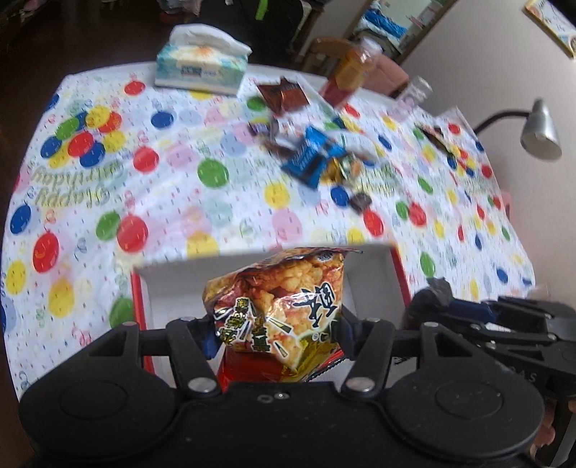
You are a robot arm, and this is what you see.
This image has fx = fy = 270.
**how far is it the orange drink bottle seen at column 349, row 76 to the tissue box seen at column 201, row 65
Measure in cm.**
28.6 cm

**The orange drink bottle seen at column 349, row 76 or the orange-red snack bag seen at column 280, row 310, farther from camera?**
The orange drink bottle

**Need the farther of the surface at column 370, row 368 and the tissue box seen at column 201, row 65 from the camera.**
The tissue box seen at column 201, row 65

